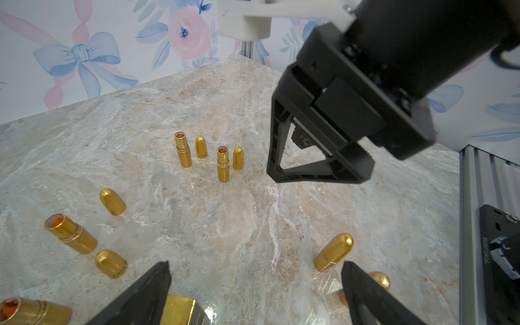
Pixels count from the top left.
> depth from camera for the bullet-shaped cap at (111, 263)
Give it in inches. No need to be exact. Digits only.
7
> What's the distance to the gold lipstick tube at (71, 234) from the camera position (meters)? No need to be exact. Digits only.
0.19
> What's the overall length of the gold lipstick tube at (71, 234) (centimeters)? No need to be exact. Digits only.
6
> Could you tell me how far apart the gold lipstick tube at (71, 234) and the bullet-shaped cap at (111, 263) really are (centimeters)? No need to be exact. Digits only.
5
